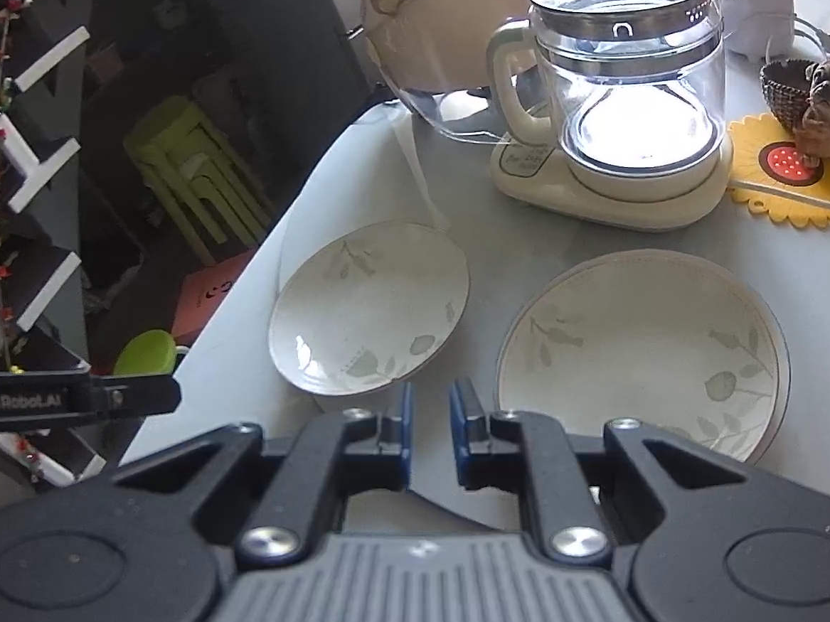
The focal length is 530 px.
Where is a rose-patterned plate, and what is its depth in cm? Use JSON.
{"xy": [660, 339], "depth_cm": 35.9}
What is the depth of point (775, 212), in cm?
39.8
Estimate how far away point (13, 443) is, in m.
1.029
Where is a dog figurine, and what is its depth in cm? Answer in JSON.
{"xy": [826, 131], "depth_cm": 37.8}
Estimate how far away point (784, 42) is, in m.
0.524
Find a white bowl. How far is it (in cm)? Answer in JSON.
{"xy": [375, 301], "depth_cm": 47.9}
